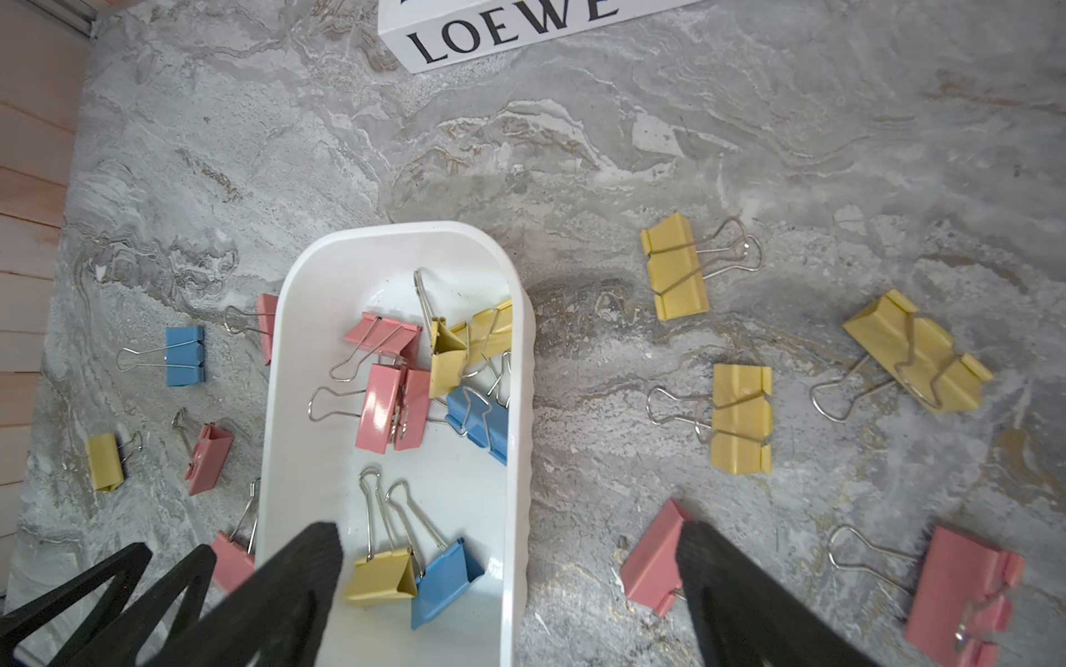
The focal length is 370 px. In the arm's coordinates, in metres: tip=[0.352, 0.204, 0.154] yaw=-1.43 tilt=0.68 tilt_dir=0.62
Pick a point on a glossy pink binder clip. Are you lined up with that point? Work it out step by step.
Glossy pink binder clip: pixel (649, 571)
Where the gripper would land, going straight down: (594, 448)
Error right in the image ≈ 0.030 m
Error up in the image ≈ -0.055 m
Image right, in the arm's axes = (cos(yaw), sin(yaw)) = (cos(-1.43), sin(-1.43)) = (0.140, -0.990)
Image up, in the arm's axes = (-sin(yaw), cos(yaw)) = (0.990, 0.140)
Move = error right × image right + error up × image up = 0.030 × (0.140, -0.990) + (-0.055) × (0.990, 0.140) = (-0.050, -0.037) m
Goal = tip + move = (0.352, 0.204) + (-0.050, -0.037) = (0.302, 0.167) m
Length of the move = √((-0.050)² + (-0.037)²) = 0.062 m
Lined up (within 0.02 m)? 0.062 ≥ 0.02, so no
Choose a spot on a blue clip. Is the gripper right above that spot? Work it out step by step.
Blue clip: pixel (486, 429)
Where the gripper would land, going straight down: (594, 448)
Error right in the image ≈ -0.062 m
Error up in the image ≈ 0.010 m
Image right, in the arm's axes = (cos(yaw), sin(yaw)) = (cos(-1.43), sin(-1.43)) = (0.140, -0.990)
Image up, in the arm's axes = (-sin(yaw), cos(yaw)) = (0.990, 0.140)
Move = error right × image right + error up × image up = -0.062 × (0.140, -0.990) + 0.010 × (0.990, 0.140) = (0.001, 0.063) m
Goal = tip + move = (0.352, 0.204) + (0.001, 0.063) = (0.353, 0.267) m
Length of the move = √(0.001² + 0.063²) = 0.063 m
Lined up (within 0.02 m)? 0.063 ≥ 0.02, so no
